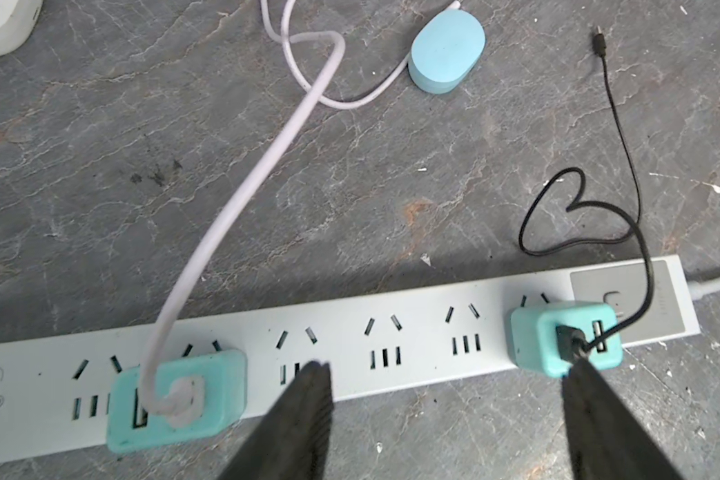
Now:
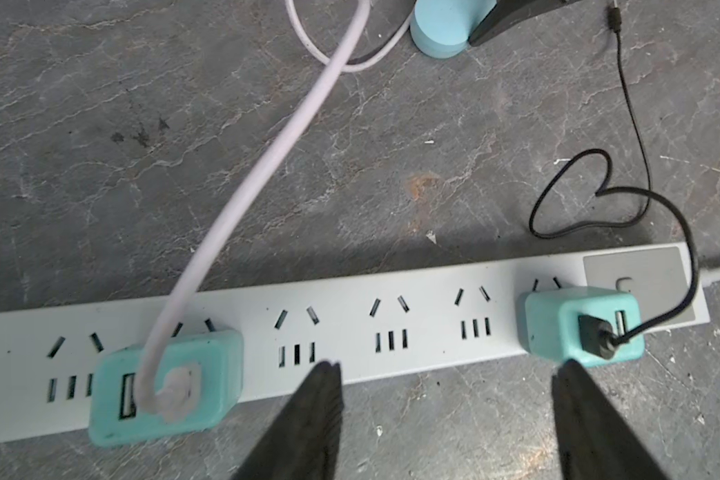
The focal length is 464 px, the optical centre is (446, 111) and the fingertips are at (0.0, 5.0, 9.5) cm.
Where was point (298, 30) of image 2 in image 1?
[295, 72]
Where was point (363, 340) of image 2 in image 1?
[358, 357]
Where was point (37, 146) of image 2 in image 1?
[66, 189]
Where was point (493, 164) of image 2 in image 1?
[484, 188]
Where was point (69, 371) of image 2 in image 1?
[91, 391]
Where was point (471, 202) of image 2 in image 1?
[463, 225]
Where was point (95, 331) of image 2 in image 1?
[115, 354]
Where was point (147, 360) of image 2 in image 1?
[147, 362]
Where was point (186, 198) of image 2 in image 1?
[197, 231]
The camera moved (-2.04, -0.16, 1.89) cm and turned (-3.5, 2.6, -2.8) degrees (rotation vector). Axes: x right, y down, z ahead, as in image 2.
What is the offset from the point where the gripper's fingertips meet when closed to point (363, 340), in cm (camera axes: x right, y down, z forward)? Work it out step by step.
In image 1: (358, 357)
Lens distortion: small
Without the rotation = (358, 357) rotated by (3.5, -2.6, 2.8) degrees = (328, 319)
Parallax in x = 328 - 363 = -35 px
Pixels from centre = 328 - 446 = -118 px
Depth = (focal length * move right - pixels from centre * move ahead) / parallax = (464 * (-2.04) - (-118) * 1.89) / (-35) = (-946.56 - (-223.02)) / (-35) = -723.54 / (-35) = 20.7 cm
Right of the camera: about -3.7 cm
Down from the camera: about 9.5 cm
From the fingertips = (right, down, depth) - fingertips = (-3.7, 9.5, 20.7) - (0.0, 5.0, 9.5) = (-3.7, 4.5, 11.2) cm
Between the fingers? no
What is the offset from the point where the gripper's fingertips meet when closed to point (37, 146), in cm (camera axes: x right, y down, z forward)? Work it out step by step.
In image 1: (66, 189)
Lens distortion: small
Without the rotation = (66, 189) rotated by (3.5, -2.6, 2.8) degrees = (30, 143)
Parallax in x = 30 - 37 = -7 px, too small to triangulate
Depth by eye: about 22.9 cm
Right of the camera = (x - centre x) * depth / focal length = (37 - 446) * 22.9 / 464 = -20.2 cm
Down from the camera = (y - centre y) * depth / focal length = (146 - 111) * 22.9 / 464 = 1.7 cm
From the fingertips = (right, down, depth) - fingertips = (-20.2, 1.7, 22.9) - (0.0, 5.0, 9.5) = (-20.2, -3.3, 13.4) cm
Between the fingers? no
